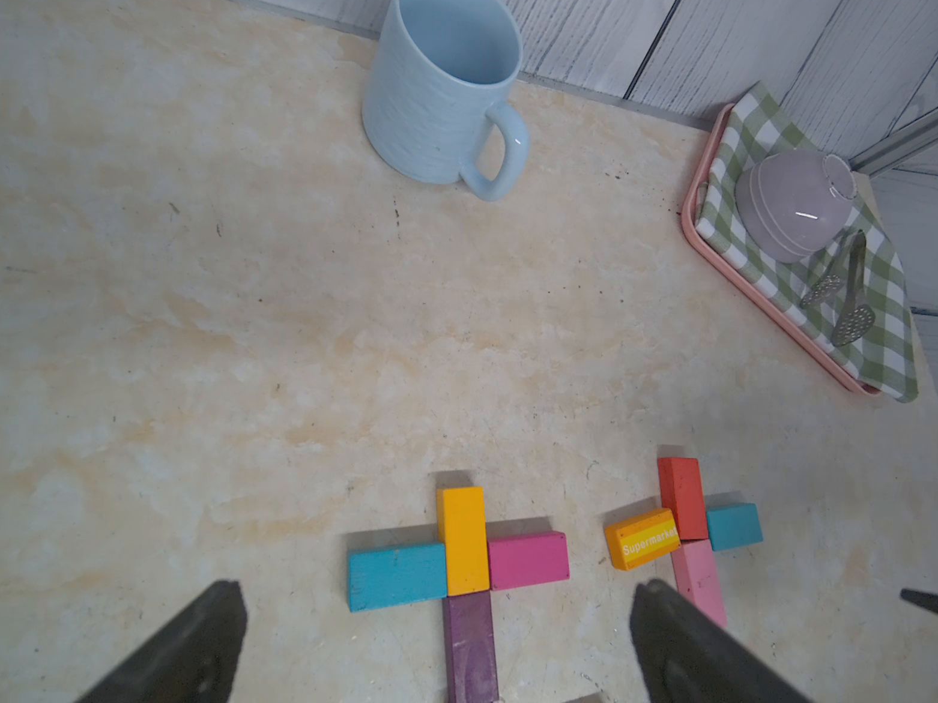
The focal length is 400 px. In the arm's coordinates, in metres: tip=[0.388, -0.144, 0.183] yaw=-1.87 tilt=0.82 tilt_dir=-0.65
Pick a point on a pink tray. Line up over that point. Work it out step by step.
Pink tray: at (691, 233)
Where the gripper would land: (331, 525)
Error right in the image ≈ 0.338 m
Error up in the image ≈ 0.249 m
Image right, in the arm's axes = (cos(yaw), sin(yaw)) = (cos(-1.87), sin(-1.87)) = (-0.295, -0.956)
Image up, in the arm's axes = (-sin(yaw), cos(yaw)) = (0.956, -0.295)
Move = error right × image right + error up × image up = 0.338 × (-0.295, -0.956) + 0.249 × (0.956, -0.295) = (0.138, -0.397) m
New position = tip + move = (0.388, -0.144) + (0.138, -0.397) = (0.526, -0.541) m
Length of the move = √(0.138² + (-0.397)²) = 0.420 m
Lined up to begin with (within 0.02 m)? 0.420 ≥ 0.02, so no
